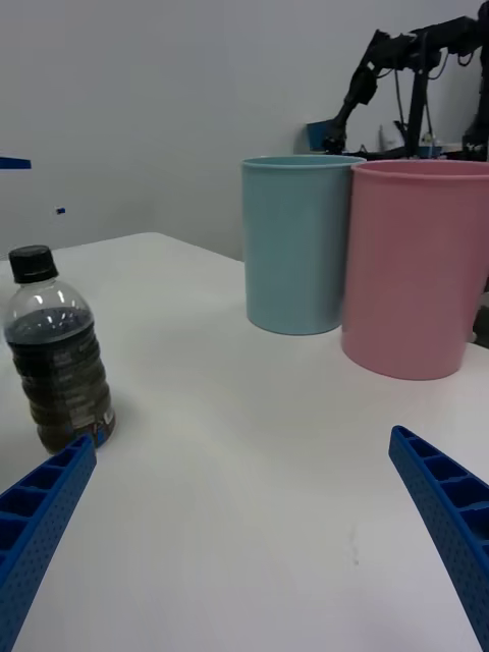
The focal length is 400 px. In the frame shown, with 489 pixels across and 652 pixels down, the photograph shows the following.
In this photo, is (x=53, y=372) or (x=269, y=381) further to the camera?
(x=269, y=381)

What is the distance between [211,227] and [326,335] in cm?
140.9

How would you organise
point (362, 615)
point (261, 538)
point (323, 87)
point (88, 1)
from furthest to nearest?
point (323, 87) > point (88, 1) > point (261, 538) > point (362, 615)

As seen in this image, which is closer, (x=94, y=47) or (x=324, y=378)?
(x=324, y=378)

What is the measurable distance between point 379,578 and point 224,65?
6.029ft

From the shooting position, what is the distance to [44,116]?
4.163ft

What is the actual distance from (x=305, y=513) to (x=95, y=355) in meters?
0.214

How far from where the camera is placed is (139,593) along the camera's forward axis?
0.253m

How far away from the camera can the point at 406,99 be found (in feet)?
8.136

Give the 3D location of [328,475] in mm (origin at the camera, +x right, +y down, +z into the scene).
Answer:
(74, 123, 336)

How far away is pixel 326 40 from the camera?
1.900 m

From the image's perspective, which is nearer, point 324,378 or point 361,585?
point 361,585

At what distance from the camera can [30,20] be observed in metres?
1.164

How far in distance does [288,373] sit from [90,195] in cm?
126.9

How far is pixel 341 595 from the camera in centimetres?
25.0

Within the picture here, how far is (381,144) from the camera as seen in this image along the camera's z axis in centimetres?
245.2

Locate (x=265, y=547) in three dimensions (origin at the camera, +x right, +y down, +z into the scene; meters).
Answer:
(0.018, 0.154, 0.279)

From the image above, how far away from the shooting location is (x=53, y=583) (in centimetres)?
26.0

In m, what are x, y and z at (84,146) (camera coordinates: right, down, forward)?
(-0.542, -0.635, 1.377)

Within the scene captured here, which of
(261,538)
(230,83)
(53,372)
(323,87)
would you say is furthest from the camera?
(323,87)

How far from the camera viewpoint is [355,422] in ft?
1.294

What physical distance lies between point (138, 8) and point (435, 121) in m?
2.263
